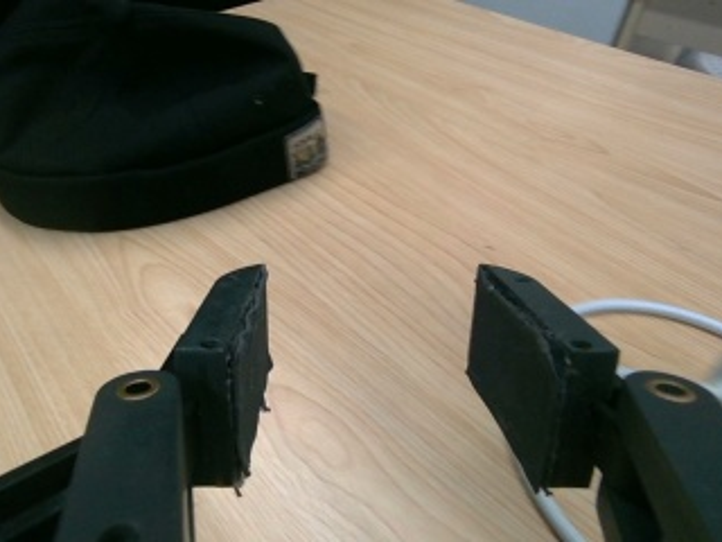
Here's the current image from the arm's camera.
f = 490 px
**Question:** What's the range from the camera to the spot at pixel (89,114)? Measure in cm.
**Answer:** 24.8 cm

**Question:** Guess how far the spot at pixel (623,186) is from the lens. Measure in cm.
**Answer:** 31.2 cm

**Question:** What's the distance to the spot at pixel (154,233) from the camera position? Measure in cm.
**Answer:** 26.2 cm

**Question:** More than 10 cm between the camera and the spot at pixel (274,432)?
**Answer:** Yes

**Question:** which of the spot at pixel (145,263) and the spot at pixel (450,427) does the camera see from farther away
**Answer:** The spot at pixel (145,263)

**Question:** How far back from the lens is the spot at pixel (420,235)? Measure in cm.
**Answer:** 27.0 cm

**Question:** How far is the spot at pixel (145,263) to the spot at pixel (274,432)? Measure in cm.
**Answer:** 11.9 cm

